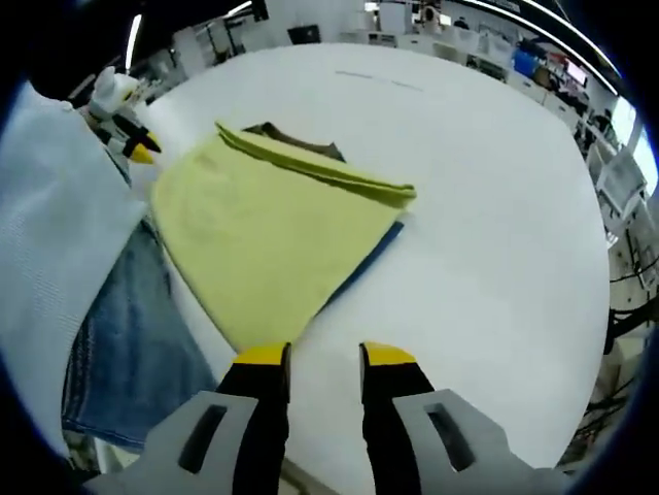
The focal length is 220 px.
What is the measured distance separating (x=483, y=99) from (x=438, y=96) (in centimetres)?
16.4

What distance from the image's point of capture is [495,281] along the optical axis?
144 millimetres

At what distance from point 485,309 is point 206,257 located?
0.824 feet

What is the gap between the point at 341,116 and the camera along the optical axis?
29.7 cm

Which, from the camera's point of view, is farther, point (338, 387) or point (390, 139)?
point (390, 139)

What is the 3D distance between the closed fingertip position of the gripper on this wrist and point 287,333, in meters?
0.041

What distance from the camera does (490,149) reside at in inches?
9.08

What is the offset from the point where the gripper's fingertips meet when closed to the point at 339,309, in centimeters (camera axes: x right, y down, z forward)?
(-0.1, -1.1, 2.6)

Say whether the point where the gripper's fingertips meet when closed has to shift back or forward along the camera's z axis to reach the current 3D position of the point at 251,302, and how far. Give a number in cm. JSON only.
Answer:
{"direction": "forward", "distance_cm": 3.3}

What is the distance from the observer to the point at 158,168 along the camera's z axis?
1.052 ft

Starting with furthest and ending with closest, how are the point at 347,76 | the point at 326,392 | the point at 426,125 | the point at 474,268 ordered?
the point at 347,76 → the point at 426,125 → the point at 474,268 → the point at 326,392

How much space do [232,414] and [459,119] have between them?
1.453 ft

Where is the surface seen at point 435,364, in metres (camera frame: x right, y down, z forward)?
(0.077, 0.081, 0.123)

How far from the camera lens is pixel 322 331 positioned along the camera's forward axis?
0.147 m

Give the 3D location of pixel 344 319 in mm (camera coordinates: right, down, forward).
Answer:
(14, 50, 150)

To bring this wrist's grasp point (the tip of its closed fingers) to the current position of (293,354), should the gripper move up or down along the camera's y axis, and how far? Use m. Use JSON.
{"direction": "down", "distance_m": 0.019}

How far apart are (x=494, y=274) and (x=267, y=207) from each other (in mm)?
219

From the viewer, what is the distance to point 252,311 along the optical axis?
0.157 metres

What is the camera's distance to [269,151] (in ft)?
0.798

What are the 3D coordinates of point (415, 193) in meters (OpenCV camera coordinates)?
(0.077, -0.047, 0.171)

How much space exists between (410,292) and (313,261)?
77 millimetres

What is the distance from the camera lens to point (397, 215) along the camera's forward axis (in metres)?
0.177

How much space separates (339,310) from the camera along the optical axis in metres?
0.154

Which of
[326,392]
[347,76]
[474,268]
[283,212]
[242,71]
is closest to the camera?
[326,392]

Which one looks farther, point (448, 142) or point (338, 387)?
point (448, 142)

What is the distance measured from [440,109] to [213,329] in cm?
45.6

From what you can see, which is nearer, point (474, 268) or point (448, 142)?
point (474, 268)
